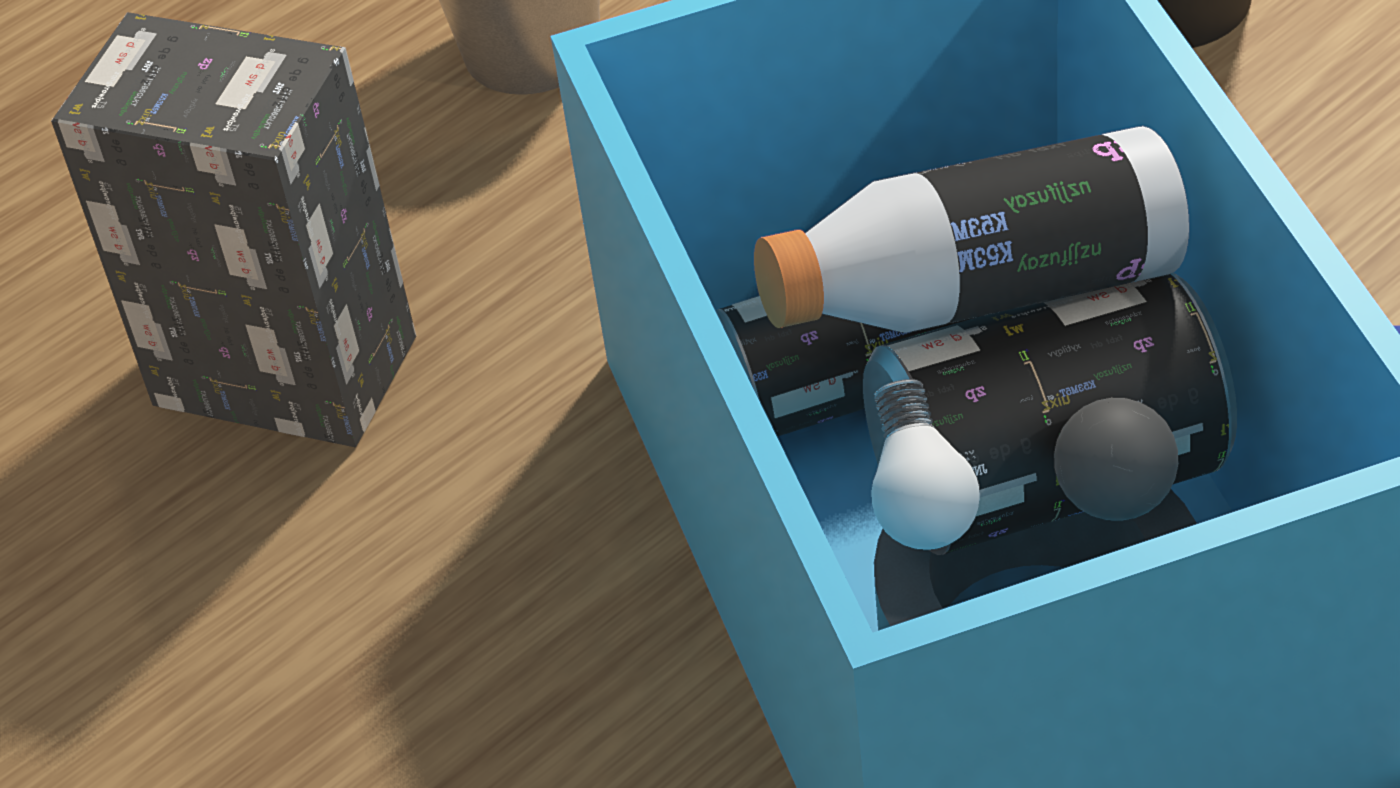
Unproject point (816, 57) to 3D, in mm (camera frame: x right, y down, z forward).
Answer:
(43, -123, 1030)

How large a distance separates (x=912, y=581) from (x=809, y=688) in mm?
97

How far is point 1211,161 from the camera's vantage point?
3.102 feet

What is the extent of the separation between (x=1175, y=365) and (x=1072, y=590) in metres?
0.150

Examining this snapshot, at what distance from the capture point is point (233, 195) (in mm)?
1008

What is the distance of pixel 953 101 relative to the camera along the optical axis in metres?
1.069

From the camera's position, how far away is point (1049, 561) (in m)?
1.024

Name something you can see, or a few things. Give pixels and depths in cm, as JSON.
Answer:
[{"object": "bulb", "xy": [919, 473], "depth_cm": 88.8}, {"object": "ball", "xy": [1116, 459], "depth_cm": 89.1}]

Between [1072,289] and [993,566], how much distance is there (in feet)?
0.444

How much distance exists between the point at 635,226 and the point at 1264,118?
0.357 m

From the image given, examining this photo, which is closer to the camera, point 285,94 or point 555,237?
point 285,94

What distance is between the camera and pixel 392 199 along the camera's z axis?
1.194 m

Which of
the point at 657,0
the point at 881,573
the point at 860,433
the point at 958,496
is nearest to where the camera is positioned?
the point at 958,496

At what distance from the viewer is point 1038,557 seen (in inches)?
40.29

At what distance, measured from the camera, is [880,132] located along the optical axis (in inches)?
42.02

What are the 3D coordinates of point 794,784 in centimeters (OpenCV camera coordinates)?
(3.3, 13.6, 97.6)

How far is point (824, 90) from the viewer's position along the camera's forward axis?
104.3cm

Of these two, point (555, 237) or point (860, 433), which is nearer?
point (860, 433)
